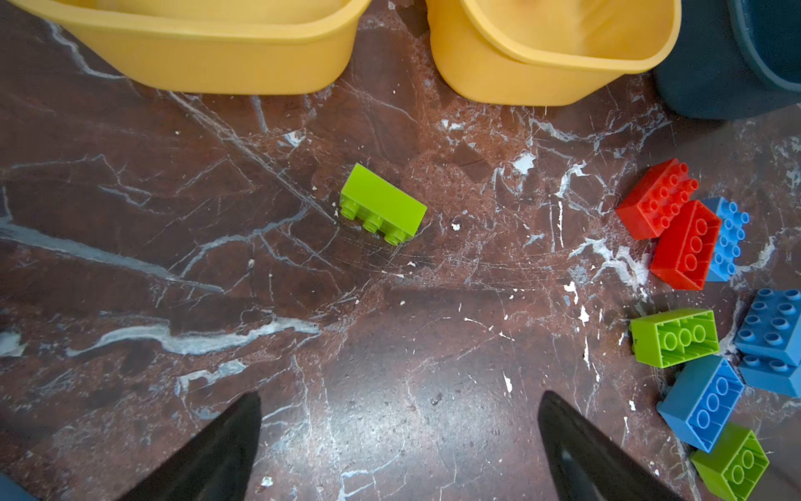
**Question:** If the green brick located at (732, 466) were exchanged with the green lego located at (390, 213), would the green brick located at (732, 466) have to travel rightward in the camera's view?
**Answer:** no

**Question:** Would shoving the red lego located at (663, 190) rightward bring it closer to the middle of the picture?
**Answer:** no

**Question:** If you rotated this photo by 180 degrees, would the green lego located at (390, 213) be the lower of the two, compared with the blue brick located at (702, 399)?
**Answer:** yes

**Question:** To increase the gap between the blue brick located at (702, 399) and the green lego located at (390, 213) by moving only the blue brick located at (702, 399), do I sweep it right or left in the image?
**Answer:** right

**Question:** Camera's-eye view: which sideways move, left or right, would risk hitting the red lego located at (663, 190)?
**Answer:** right

